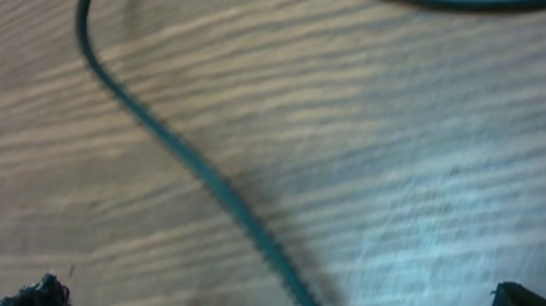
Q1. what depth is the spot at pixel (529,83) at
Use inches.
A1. 4.5in

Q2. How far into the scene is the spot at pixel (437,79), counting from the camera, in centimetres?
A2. 12.5cm

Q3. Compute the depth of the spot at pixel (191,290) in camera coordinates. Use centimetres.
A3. 13.4cm

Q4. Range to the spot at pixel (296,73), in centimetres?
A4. 14.7cm

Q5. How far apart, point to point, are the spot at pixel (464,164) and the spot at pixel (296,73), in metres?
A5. 0.063m

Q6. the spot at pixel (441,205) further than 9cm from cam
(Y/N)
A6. Y

